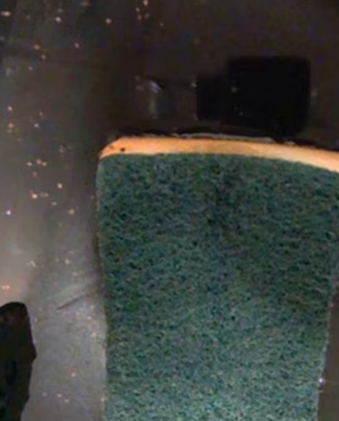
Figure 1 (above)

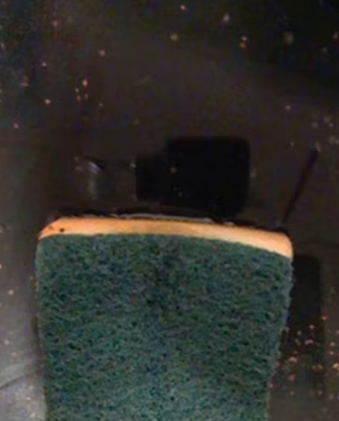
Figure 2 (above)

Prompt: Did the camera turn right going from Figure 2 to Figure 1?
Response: no

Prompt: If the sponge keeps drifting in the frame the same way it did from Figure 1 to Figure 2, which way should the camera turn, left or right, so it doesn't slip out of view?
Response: left

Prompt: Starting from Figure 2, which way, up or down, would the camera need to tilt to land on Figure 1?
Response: down

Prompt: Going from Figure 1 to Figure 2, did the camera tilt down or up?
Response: up

